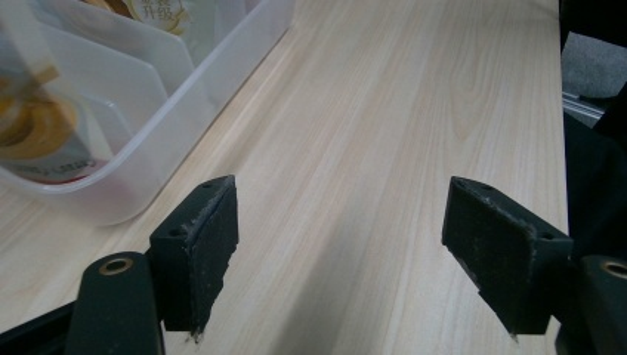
<question>If I'm looking through this camera, how far away is the tabletop at (x=385, y=133), in cm?</question>
<answer>21.1</answer>
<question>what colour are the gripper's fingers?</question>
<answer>they're a dark, blackish colour.</answer>
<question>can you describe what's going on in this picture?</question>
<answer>a pair of dark gripper fingers is open above a light wood-grain table. in the upper left there's a translucent plastic container with dividers and some printed packets inside. something dark and a bit of grey floor show past the table's edge on the right.</answer>
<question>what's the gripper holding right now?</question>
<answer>nothing, it's empty</answer>
<question>In this image, which is closer: the point at (x=274, y=278) or the point at (x=379, y=176)?</question>
<answer>point at (x=274, y=278)</answer>
<question>How far back from the lens is the bin at (x=161, y=111), in cm?</question>
<answer>14.0</answer>
<question>Is the camera closer to the point at (x=401, y=237) than to the point at (x=161, y=123)?</question>
<answer>No.</answer>
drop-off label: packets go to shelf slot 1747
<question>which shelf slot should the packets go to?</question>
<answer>the packets should go to shelf slot 1747.</answer>
